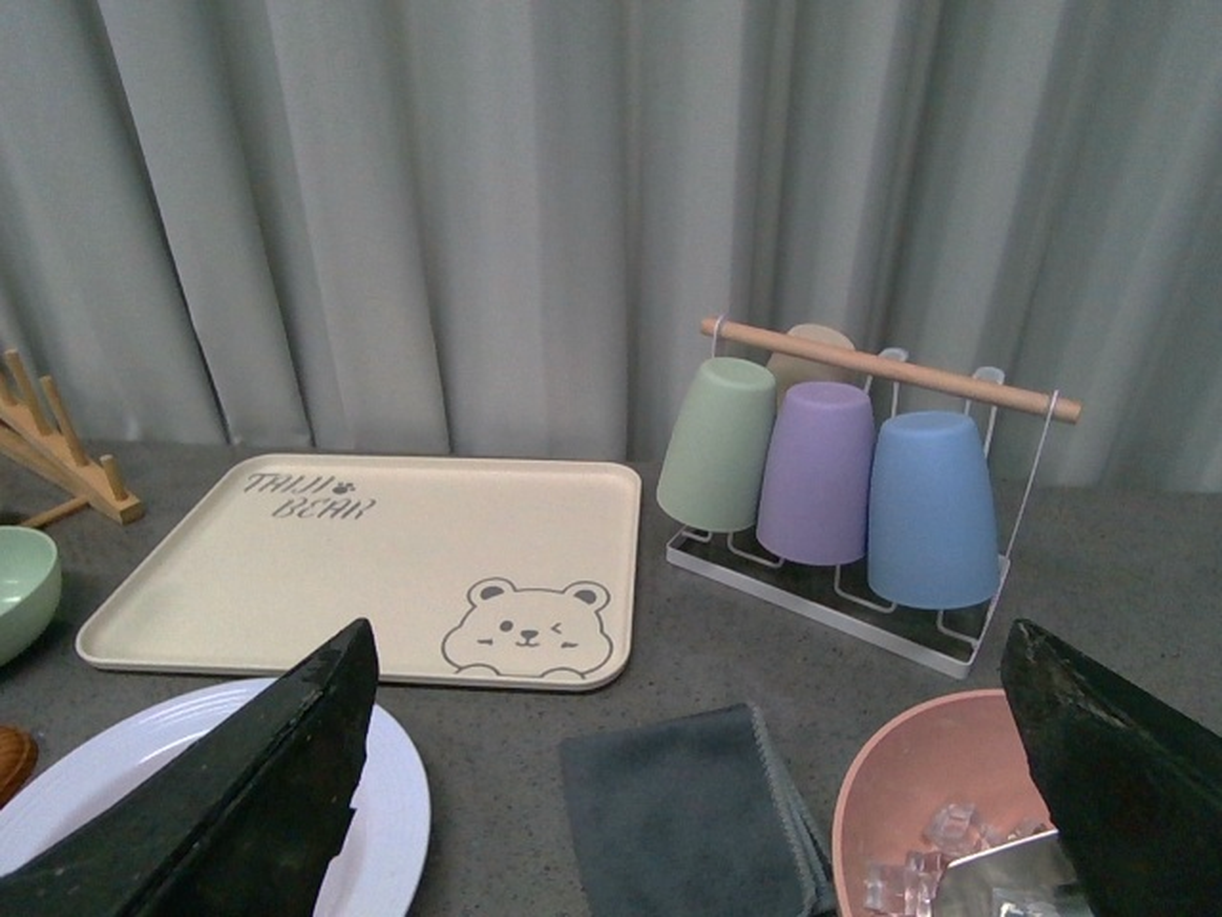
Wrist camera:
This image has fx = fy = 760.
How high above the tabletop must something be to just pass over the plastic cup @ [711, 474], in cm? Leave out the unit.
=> 16.5
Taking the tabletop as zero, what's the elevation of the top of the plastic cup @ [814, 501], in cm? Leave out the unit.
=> 16.8
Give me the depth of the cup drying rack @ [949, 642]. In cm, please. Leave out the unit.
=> 51.5
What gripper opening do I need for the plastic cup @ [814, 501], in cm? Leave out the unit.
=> 6.5
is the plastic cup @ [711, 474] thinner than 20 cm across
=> Yep.
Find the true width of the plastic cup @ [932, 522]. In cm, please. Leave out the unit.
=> 7.2
